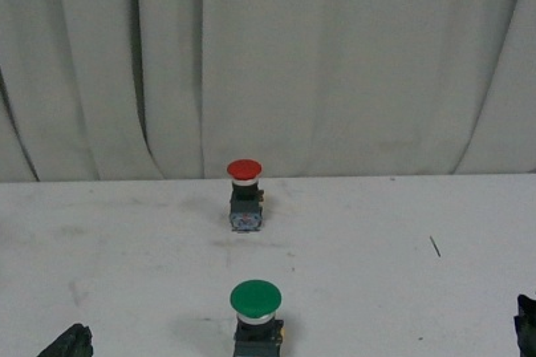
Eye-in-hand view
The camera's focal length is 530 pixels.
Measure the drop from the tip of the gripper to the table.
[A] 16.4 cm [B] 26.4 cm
[B]

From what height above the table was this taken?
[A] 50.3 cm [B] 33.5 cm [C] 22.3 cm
[B]

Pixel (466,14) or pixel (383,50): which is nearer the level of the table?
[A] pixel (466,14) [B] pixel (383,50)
[B]

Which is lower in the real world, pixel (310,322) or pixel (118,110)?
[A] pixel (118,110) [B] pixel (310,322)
[B]

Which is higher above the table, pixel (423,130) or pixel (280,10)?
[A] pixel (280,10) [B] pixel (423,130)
[A]

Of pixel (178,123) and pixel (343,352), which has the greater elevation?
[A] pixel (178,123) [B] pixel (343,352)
[A]

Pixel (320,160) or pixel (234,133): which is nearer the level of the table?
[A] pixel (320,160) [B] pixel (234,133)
[A]

